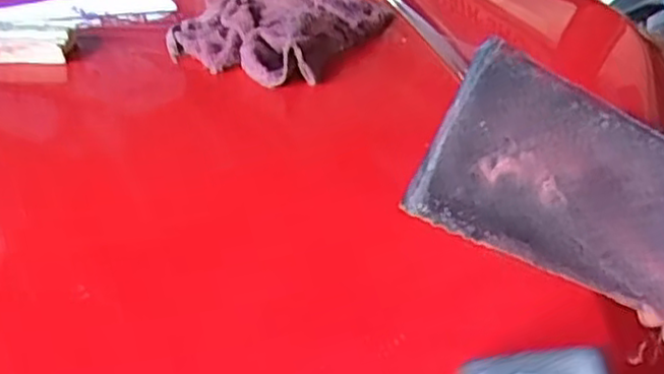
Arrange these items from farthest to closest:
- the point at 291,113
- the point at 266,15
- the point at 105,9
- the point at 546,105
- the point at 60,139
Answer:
the point at 105,9 > the point at 266,15 > the point at 291,113 > the point at 60,139 > the point at 546,105

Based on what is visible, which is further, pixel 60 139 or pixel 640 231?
pixel 60 139

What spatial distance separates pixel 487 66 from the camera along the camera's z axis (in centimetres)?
32.4

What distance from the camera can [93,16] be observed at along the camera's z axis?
1550 millimetres

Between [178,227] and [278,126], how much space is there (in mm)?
105

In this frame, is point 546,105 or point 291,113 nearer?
point 546,105

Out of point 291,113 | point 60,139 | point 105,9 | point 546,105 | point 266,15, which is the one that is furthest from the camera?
point 105,9

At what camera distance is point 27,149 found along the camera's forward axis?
0.454 metres

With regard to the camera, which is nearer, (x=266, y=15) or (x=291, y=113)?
(x=291, y=113)

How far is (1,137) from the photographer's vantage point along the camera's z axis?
453mm

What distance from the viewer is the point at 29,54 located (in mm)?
527

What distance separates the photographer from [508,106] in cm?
32.7

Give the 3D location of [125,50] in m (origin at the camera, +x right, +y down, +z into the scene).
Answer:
(-0.154, -0.102, 0.556)

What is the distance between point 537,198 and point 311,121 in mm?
228

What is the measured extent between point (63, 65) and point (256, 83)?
0.464 feet

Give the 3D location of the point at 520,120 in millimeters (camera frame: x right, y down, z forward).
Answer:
(86, -30, 329)

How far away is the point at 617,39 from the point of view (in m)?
1.116

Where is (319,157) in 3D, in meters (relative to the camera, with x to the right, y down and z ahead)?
(-0.009, -0.022, 0.543)

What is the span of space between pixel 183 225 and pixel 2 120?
12.9cm

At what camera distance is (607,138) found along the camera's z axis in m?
0.335

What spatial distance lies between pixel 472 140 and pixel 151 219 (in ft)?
0.755

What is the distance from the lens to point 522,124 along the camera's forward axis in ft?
1.082

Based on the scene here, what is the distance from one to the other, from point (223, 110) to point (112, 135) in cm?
7.7
